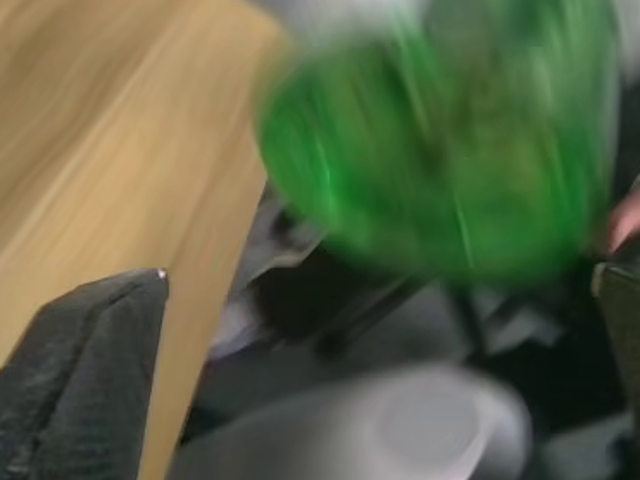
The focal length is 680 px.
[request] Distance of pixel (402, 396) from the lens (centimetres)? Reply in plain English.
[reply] It's 38.0 cm away.
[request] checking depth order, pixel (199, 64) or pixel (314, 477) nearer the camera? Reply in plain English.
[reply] Pixel (314, 477), I think.
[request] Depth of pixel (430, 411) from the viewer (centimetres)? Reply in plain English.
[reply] Somewhere near 37.1 cm.
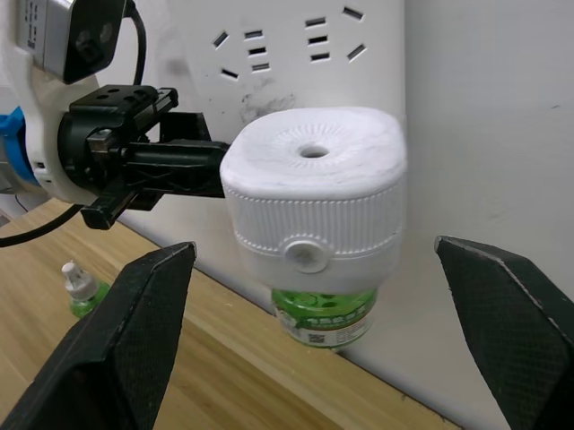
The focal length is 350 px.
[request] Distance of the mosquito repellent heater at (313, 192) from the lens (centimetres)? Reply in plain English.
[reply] It's 8.7 cm away.
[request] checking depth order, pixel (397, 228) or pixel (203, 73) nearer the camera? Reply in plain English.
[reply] Pixel (397, 228), I think.
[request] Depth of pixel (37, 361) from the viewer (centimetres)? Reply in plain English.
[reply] Somewhere near 35.0 cm.
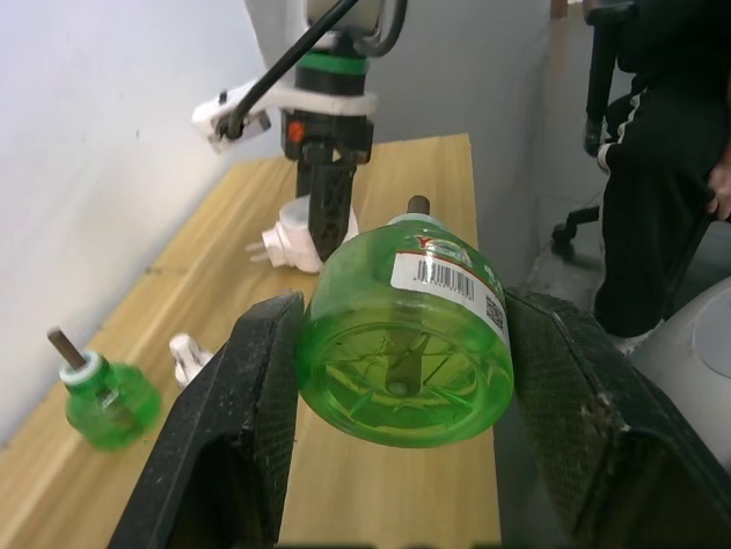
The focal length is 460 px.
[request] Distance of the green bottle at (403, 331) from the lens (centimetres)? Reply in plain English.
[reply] It's 8.2 cm away.
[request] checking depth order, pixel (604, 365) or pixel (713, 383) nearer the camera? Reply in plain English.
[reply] Pixel (604, 365), I think.
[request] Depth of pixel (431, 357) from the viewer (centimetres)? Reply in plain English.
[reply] Somewhere near 8.5 cm.
